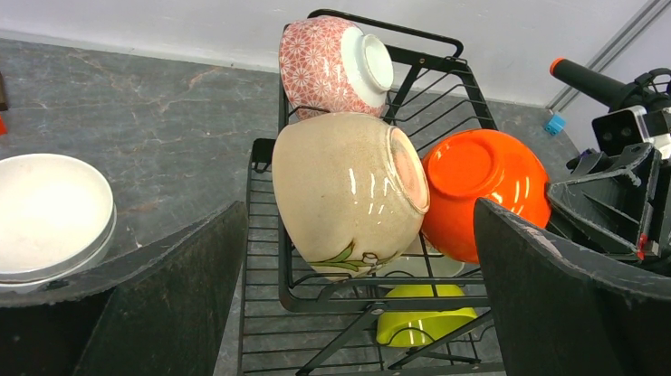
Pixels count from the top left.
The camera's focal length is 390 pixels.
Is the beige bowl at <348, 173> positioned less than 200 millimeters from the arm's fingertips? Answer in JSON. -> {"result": true}
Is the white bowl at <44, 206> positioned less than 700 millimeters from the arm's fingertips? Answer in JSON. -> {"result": true}
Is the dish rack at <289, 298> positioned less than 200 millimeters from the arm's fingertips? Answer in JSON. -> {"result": true}
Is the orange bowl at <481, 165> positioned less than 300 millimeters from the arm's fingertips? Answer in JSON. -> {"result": true}
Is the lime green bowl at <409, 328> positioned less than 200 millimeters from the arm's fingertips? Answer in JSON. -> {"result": false}
